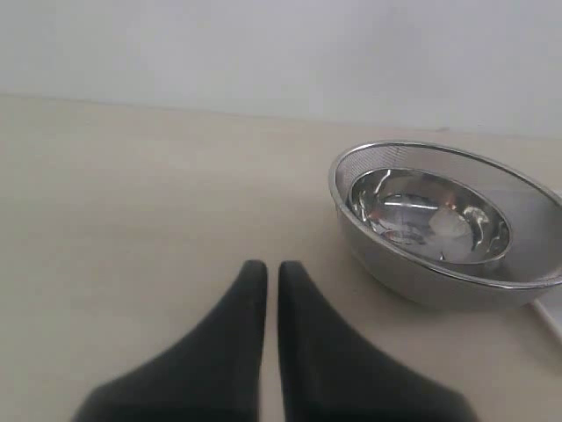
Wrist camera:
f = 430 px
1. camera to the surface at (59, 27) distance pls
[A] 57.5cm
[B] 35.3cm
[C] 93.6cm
[A] 57.5cm
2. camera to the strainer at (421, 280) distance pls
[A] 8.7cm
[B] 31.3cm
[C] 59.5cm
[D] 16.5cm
[B] 31.3cm
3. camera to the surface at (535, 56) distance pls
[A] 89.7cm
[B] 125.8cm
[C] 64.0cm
[C] 64.0cm
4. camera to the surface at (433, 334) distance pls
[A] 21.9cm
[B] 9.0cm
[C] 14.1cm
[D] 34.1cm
[D] 34.1cm
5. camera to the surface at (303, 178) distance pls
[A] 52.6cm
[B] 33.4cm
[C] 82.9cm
[A] 52.6cm
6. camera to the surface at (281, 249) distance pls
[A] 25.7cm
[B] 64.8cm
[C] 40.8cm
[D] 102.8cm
[C] 40.8cm
